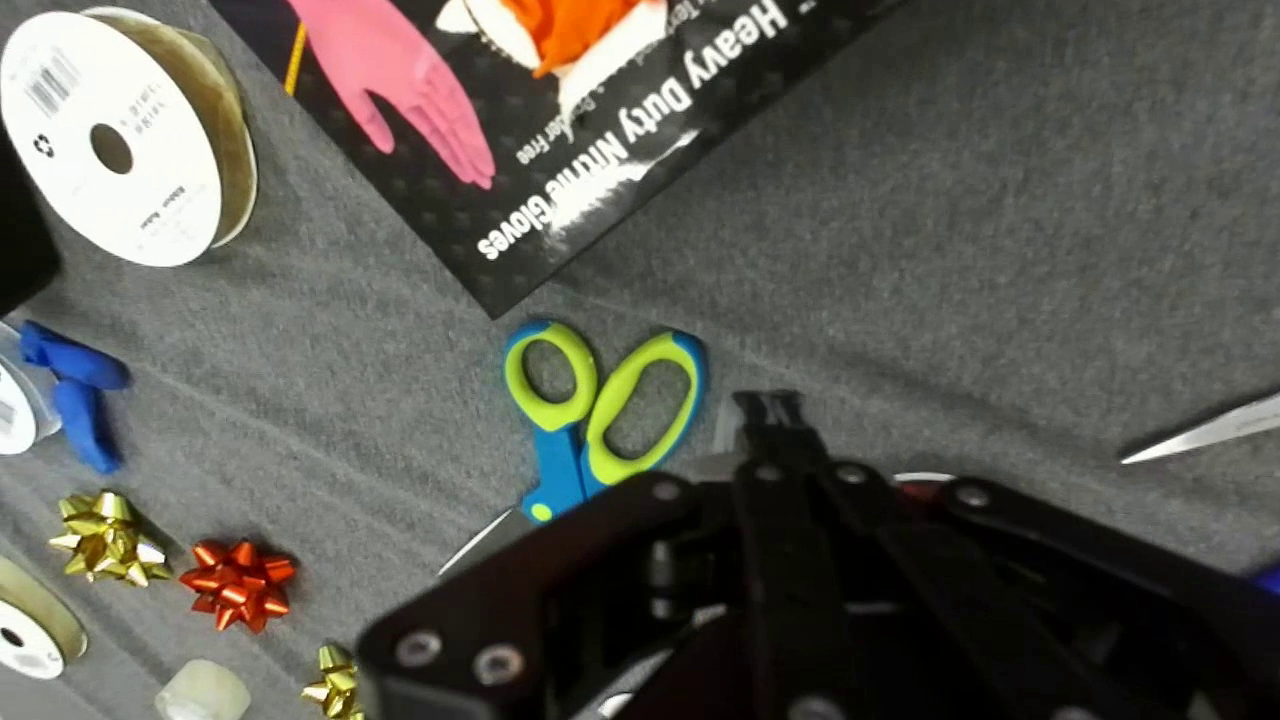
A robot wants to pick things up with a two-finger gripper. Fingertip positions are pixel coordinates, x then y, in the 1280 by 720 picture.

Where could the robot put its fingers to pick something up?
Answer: [[504, 398], [701, 441]]

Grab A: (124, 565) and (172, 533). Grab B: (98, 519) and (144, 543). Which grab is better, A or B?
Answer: A

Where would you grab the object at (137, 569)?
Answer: [[57, 499], [185, 563]]

